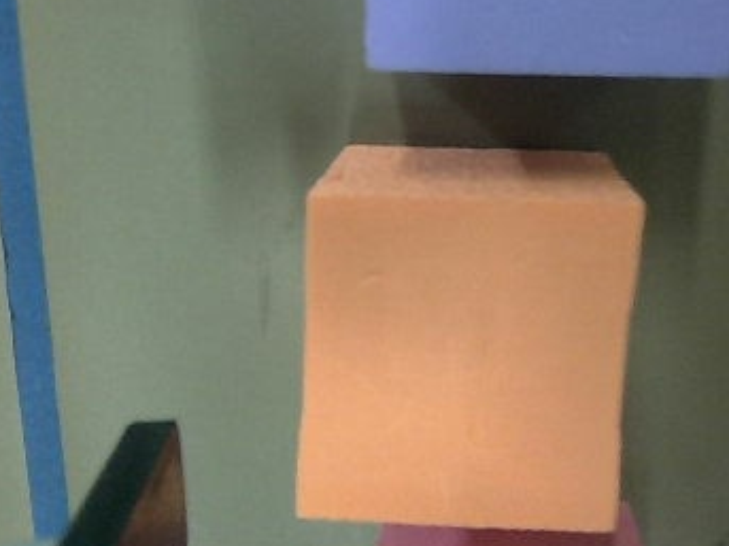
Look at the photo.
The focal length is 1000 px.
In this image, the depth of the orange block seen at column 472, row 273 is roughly 17.3 centimeters.
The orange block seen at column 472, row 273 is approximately 5.6 centimeters in width.
